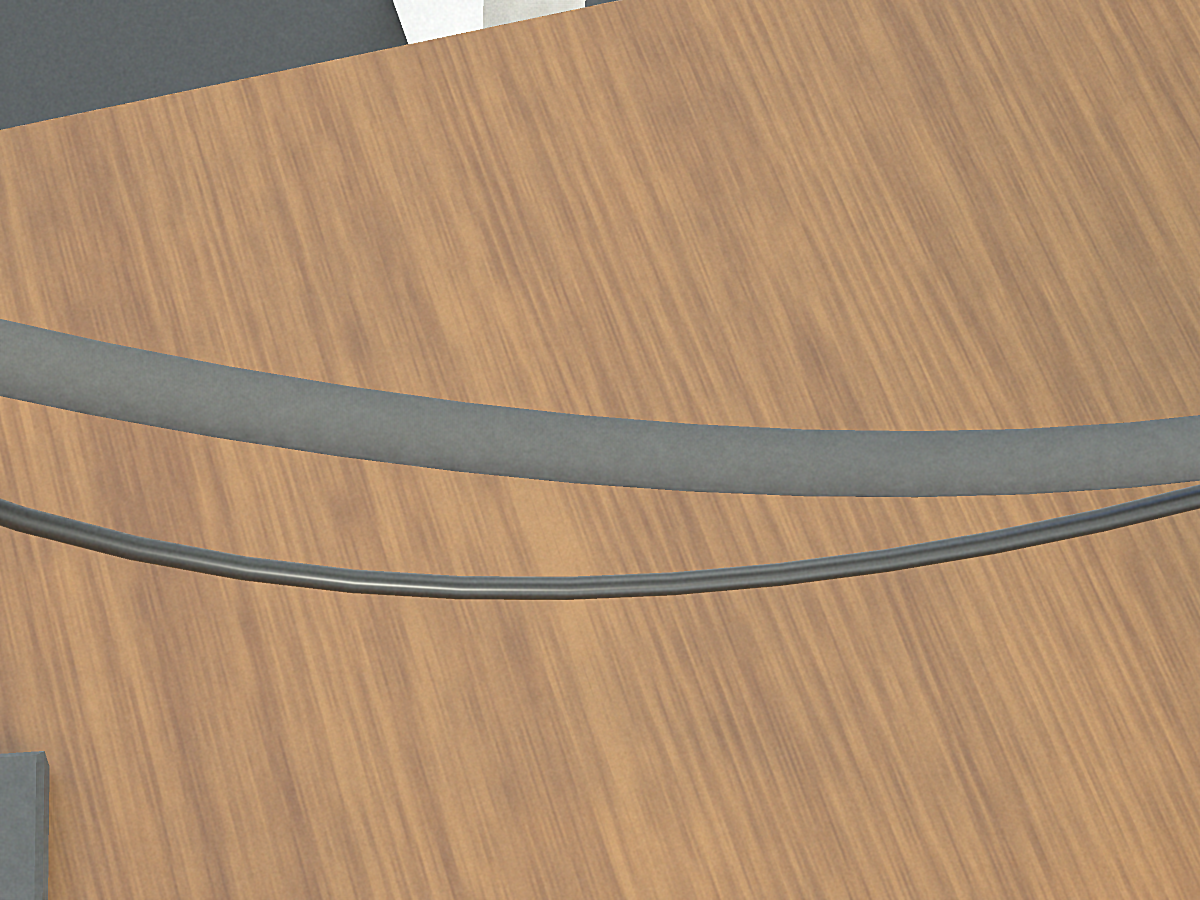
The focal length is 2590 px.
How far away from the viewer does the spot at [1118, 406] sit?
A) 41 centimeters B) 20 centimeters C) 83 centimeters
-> C
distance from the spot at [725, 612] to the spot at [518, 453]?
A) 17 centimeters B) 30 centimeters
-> B
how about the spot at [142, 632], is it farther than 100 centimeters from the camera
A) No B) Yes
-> A
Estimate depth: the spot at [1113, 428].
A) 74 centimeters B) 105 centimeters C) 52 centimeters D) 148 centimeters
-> C
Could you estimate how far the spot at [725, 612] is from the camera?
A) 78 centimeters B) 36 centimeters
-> A
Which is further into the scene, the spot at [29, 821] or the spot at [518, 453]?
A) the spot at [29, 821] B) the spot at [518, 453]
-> A
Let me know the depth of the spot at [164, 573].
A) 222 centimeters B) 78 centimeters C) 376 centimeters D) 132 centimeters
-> B
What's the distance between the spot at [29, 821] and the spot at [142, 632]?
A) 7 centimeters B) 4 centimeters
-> A
